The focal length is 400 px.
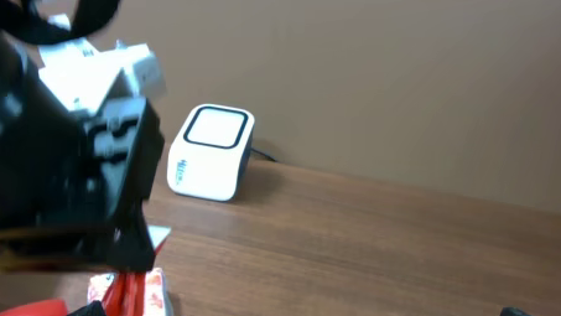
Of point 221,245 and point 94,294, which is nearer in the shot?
point 94,294

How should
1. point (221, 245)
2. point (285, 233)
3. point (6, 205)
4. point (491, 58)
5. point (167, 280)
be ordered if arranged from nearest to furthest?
point (6, 205) < point (167, 280) < point (221, 245) < point (285, 233) < point (491, 58)

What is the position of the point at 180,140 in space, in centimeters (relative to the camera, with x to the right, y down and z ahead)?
(-12.6, -2.1, 51.8)

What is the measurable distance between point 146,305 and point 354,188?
1.207 ft

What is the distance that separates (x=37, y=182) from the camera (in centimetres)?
15.1

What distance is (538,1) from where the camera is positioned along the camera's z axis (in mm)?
494

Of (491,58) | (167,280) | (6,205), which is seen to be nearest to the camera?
(6,205)

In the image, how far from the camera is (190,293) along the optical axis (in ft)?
1.18

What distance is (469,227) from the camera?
20.53 inches

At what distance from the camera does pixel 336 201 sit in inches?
21.50

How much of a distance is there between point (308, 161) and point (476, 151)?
251 mm

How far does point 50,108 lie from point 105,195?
0.04 metres

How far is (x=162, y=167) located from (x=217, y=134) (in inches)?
4.30

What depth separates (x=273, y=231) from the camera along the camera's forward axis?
0.46 m

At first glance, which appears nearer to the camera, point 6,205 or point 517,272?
point 6,205

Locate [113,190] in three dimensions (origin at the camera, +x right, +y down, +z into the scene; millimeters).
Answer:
(-61, 12, 150)

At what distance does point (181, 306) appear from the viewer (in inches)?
13.45

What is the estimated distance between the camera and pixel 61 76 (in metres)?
0.20

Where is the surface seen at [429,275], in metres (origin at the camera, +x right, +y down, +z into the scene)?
(0.160, 0.127, 0.417)

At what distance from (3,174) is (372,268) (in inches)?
14.02

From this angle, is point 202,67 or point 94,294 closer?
point 94,294

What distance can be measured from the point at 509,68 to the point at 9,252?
0.58 m

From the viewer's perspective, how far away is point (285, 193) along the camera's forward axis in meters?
0.55
